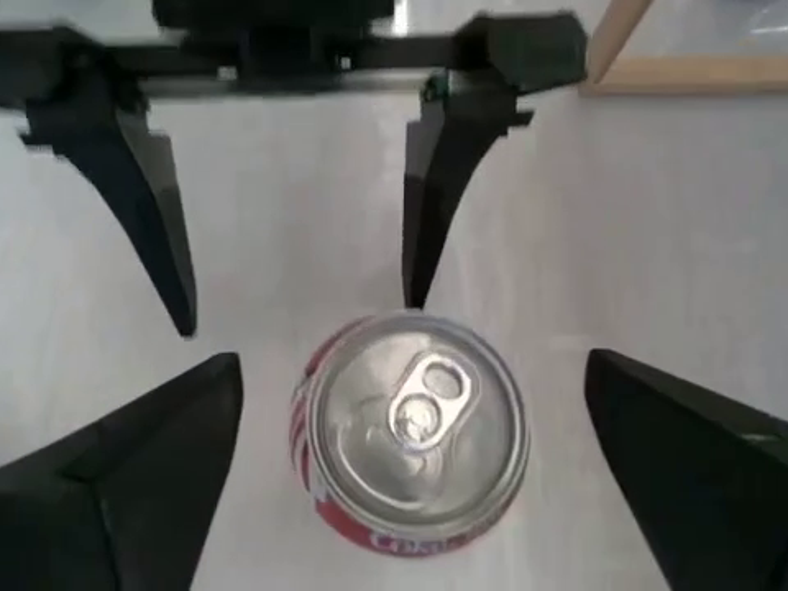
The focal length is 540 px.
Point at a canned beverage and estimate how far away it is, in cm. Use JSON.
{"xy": [409, 429], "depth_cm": 12.1}
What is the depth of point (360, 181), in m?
0.285
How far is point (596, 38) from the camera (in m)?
0.291
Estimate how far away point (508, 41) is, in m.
0.152
